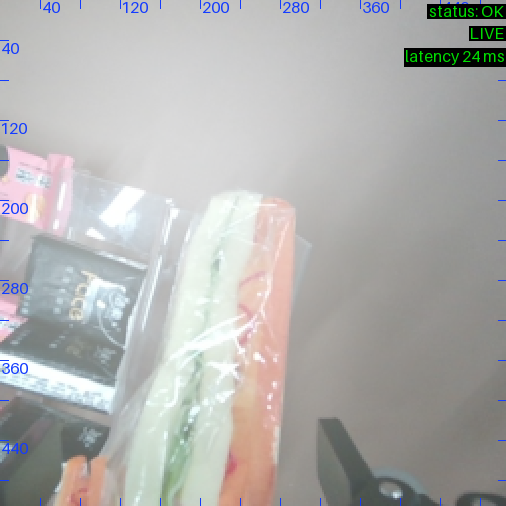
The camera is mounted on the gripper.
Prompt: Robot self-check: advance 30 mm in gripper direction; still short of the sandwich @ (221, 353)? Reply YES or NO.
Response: NO

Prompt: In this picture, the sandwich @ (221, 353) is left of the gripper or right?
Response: Right

